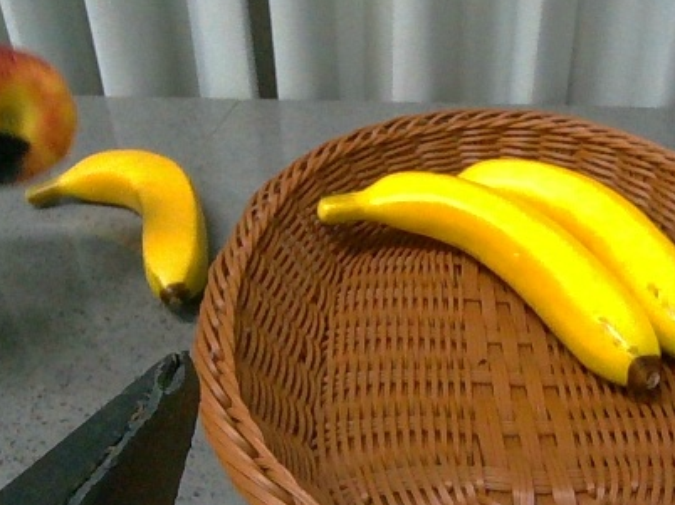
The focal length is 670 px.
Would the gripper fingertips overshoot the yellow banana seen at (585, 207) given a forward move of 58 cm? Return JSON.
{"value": true}
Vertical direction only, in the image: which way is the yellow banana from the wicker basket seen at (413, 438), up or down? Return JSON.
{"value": "up"}
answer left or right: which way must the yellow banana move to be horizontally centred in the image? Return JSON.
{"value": "left"}
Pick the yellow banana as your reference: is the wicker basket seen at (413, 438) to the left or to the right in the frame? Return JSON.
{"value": "left"}
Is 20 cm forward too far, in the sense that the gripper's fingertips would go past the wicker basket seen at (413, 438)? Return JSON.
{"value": true}
